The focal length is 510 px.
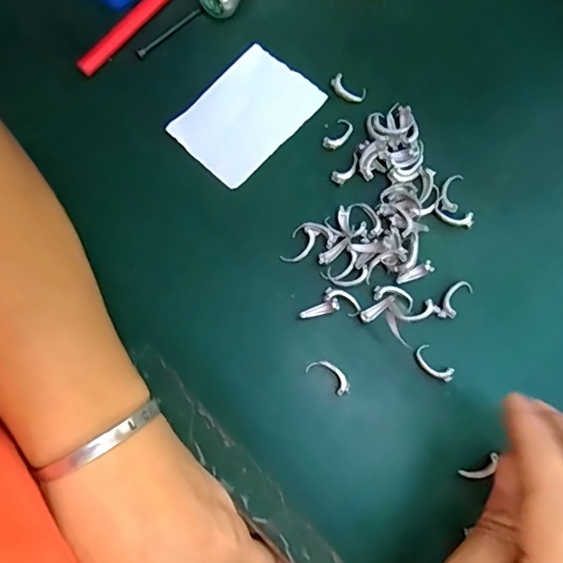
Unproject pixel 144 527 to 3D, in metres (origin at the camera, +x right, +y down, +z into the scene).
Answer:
(-0.054, 0.096, 0.201)

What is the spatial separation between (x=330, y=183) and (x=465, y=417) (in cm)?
13.9

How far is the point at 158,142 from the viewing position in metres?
0.28

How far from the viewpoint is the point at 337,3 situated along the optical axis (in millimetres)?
303

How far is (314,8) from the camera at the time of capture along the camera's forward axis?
0.30 metres

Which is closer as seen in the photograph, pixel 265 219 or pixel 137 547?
pixel 137 547

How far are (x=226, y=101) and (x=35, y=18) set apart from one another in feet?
0.43

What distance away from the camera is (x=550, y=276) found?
0.873 ft

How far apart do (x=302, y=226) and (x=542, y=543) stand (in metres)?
0.17

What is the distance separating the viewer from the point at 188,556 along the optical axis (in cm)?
20.6

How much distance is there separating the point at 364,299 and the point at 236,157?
0.10m

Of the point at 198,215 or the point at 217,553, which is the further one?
the point at 198,215

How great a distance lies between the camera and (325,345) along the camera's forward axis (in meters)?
0.26

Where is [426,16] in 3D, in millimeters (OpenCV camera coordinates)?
(85, -155, 297)

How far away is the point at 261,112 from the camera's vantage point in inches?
11.20

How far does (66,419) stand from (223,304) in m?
0.10

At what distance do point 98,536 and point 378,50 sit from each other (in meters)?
0.28

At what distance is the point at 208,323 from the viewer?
0.864ft

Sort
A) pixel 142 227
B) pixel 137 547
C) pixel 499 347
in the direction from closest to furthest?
pixel 137 547, pixel 499 347, pixel 142 227

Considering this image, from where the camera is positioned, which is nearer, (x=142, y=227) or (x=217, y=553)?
(x=217, y=553)

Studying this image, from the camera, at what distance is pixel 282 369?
0.26 meters

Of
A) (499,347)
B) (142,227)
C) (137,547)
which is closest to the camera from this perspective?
(137,547)

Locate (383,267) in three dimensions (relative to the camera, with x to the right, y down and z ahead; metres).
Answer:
(0.053, -0.008, 0.265)
